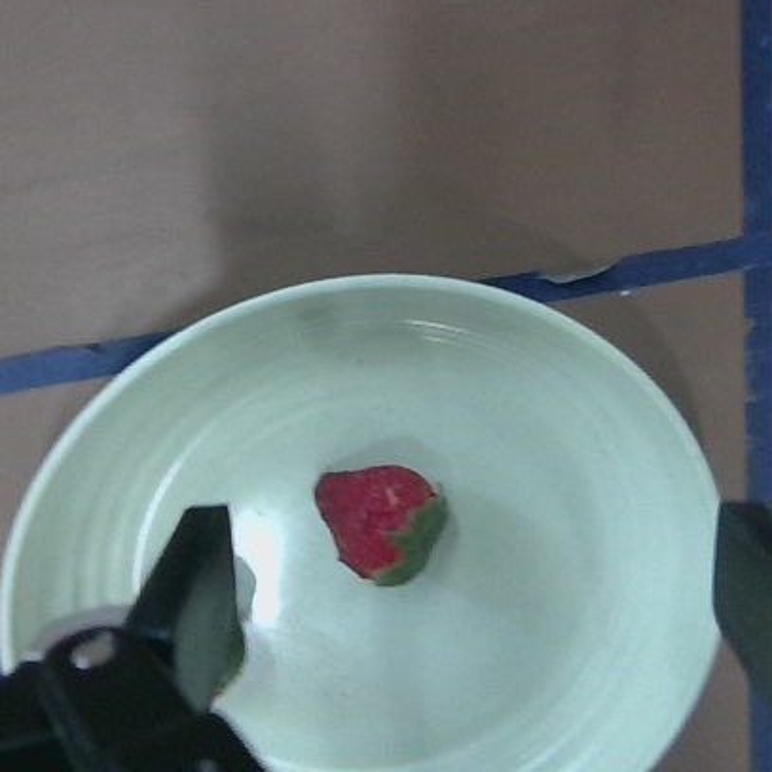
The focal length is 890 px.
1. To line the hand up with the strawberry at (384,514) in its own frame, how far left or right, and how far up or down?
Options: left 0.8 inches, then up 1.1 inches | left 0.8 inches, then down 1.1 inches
left 0.8 inches, then down 1.1 inches
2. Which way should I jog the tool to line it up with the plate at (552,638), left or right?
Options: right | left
right
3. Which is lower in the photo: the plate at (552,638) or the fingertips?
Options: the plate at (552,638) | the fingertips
the plate at (552,638)
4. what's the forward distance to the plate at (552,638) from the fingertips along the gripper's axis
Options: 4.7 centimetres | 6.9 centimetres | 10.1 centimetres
10.1 centimetres
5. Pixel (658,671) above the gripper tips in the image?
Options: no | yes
no
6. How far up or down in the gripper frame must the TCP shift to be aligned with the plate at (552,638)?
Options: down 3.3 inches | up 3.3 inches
down 3.3 inches
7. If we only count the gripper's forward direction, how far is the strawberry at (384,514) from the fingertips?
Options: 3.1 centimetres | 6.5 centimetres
6.5 centimetres
